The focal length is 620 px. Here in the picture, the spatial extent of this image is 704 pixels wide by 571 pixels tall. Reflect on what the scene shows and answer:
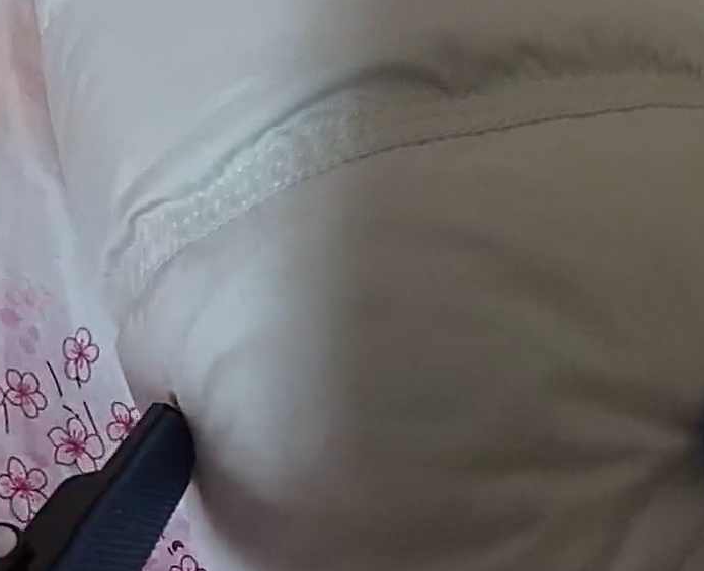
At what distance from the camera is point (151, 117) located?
10.7 centimetres

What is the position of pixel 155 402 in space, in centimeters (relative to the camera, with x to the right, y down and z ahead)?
(-3.5, 2.1, 10.6)

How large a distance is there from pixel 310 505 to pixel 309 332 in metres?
0.03

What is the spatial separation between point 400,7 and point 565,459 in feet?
0.26

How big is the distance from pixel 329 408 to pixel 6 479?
103 mm

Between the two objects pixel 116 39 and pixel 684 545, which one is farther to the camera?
pixel 116 39

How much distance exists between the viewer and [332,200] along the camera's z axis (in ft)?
0.31

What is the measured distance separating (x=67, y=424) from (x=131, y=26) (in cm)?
10.2

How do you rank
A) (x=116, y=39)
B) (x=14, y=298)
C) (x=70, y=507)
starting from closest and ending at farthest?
(x=70, y=507) → (x=116, y=39) → (x=14, y=298)

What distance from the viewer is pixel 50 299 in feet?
0.54

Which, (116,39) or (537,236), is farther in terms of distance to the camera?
(116,39)

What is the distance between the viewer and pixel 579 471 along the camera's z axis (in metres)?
0.09

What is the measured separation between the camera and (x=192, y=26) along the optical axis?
0.347 feet

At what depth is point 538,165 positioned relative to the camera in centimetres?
9.6

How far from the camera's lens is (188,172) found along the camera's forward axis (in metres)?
0.10

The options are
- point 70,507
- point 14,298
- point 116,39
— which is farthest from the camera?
point 14,298

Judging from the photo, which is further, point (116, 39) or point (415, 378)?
point (116, 39)

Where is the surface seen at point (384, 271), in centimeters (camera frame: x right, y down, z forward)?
(0.5, -0.2, 9.1)

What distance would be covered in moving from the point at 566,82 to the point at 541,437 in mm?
61

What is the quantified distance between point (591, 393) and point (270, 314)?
0.05 meters

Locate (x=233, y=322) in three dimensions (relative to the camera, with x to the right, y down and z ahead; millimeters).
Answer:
(-19, 6, 96)

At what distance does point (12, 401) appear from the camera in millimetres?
146

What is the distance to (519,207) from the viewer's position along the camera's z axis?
94 millimetres
